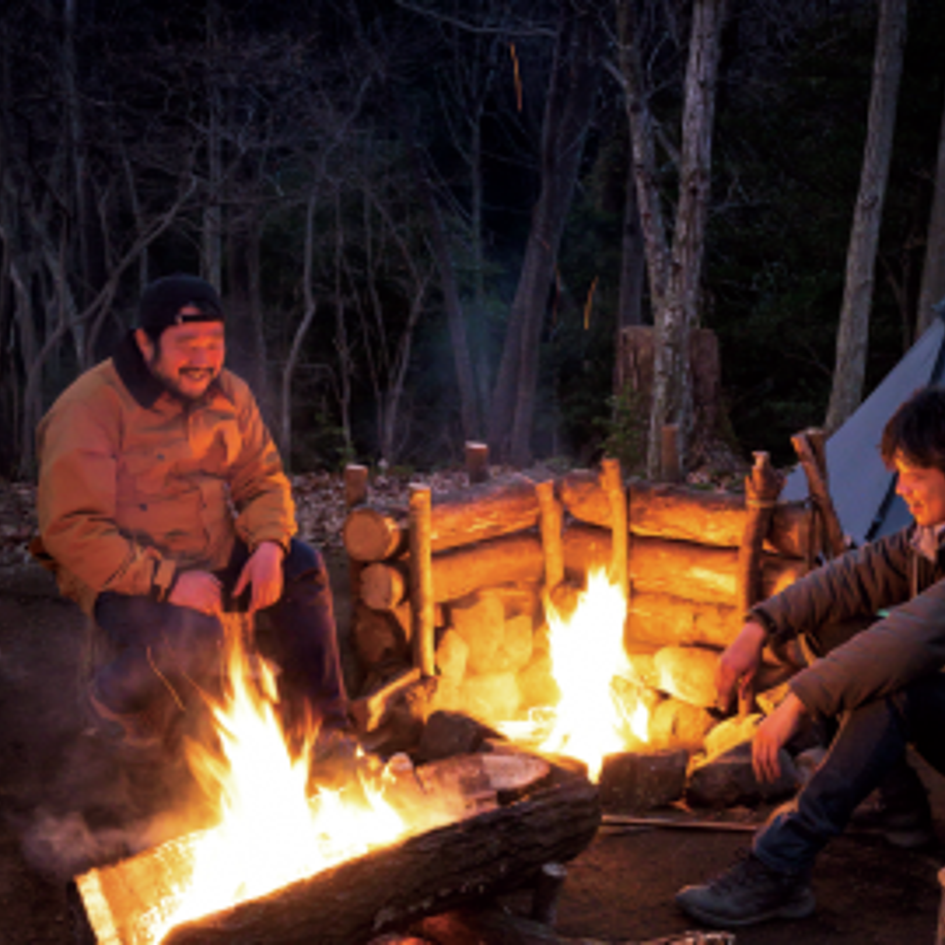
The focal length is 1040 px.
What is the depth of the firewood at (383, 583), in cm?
424.2
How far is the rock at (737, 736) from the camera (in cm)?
400.0
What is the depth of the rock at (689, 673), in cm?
441.8
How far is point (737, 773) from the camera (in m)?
3.57
